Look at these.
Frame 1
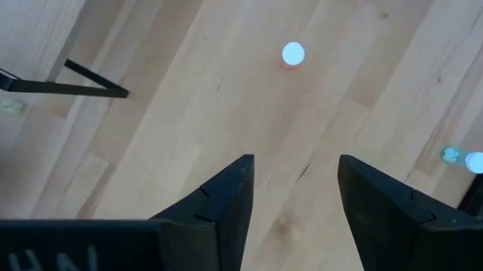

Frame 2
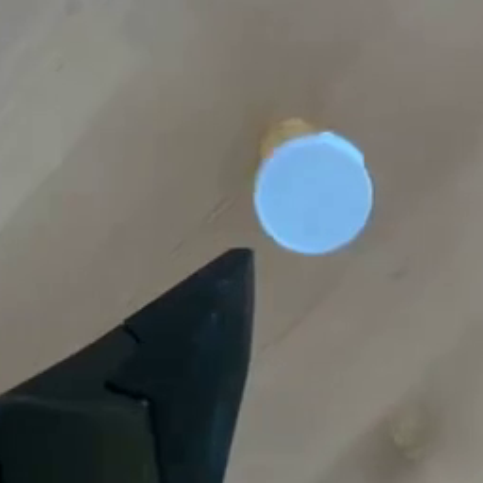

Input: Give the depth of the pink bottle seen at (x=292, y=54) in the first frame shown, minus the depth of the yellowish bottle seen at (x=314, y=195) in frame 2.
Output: 19.0 cm
